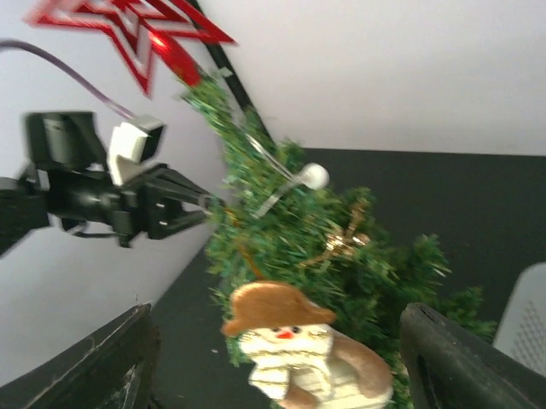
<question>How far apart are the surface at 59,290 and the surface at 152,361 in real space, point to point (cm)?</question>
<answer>Best guess: 76 centimeters.</answer>
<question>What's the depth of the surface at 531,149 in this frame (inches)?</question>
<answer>24 inches or so.</answer>
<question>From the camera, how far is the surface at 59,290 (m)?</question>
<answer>Maybe 0.71 meters.</answer>
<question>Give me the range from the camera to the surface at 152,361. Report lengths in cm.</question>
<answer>Somewhere near 9 centimeters.</answer>
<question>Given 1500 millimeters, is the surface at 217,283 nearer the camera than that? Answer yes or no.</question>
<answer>yes</answer>
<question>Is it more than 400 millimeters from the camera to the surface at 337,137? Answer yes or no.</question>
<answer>yes</answer>
